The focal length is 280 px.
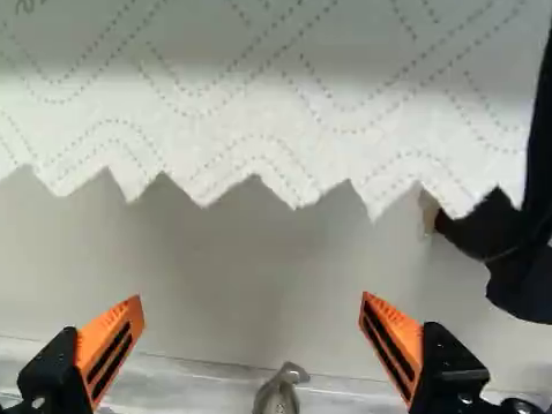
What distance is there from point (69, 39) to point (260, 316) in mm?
336

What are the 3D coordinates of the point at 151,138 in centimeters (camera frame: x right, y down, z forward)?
(-3.4, -1.9, 7.5)

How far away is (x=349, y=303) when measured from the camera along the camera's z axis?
1.102ft

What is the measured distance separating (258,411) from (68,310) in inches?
12.24

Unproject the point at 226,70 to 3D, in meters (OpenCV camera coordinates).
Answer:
(-0.013, -0.035, 0.075)

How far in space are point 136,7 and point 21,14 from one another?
0.034m

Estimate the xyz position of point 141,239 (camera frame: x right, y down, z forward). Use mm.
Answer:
(-160, 38, 313)

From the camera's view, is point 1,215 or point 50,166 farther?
point 1,215

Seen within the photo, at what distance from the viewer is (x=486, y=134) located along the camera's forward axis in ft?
0.252

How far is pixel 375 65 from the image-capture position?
0.075 meters

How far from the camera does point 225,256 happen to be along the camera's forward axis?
12.46 inches

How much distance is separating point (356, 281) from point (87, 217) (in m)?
0.323

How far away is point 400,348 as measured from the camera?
132mm

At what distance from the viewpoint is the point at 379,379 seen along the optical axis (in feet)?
1.268

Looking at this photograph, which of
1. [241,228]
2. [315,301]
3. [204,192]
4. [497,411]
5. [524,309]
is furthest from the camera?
[315,301]

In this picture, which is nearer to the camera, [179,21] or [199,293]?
[179,21]

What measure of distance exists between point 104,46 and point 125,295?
356 mm

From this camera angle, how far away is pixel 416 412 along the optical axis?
0.116 meters

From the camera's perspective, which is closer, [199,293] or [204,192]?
[204,192]

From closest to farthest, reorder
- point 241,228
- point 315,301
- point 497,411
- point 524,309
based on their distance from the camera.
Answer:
1. point 497,411
2. point 524,309
3. point 241,228
4. point 315,301

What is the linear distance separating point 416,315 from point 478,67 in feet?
1.092

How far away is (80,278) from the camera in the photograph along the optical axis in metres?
0.340

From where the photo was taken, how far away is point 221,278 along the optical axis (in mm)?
329
